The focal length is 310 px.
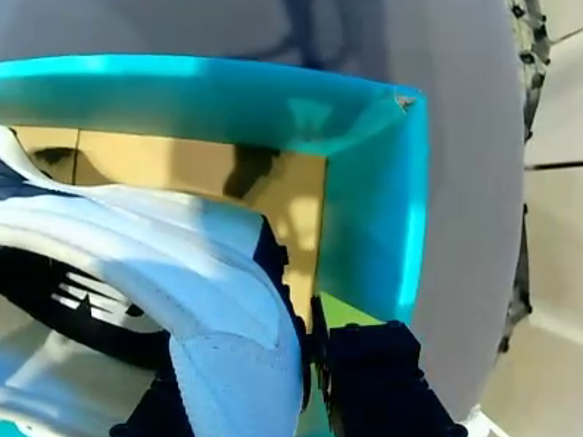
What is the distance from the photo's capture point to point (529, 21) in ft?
3.525

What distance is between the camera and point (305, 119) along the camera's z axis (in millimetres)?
149

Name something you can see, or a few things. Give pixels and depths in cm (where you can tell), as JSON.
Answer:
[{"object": "sneaker", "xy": [117, 255]}, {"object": "box", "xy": [374, 199], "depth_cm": 14.4}]

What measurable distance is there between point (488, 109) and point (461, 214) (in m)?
0.117

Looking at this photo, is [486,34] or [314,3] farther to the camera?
[486,34]

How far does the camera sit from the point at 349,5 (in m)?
0.238

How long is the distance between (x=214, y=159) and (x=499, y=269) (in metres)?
0.313

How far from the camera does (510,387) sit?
97.4cm

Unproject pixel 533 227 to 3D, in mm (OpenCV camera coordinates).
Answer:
(982, 76, 990)

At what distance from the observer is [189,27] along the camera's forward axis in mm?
221

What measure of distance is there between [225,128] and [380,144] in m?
0.096

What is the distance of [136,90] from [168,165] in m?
0.117

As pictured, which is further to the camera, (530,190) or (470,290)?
(530,190)

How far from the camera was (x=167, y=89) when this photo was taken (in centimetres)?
11.3

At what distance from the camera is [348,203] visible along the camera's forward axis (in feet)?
0.608

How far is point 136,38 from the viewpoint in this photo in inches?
8.49

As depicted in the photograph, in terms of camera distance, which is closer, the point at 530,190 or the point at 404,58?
the point at 404,58

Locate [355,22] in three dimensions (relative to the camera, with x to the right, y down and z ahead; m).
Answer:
(0.060, -0.178, 0.241)
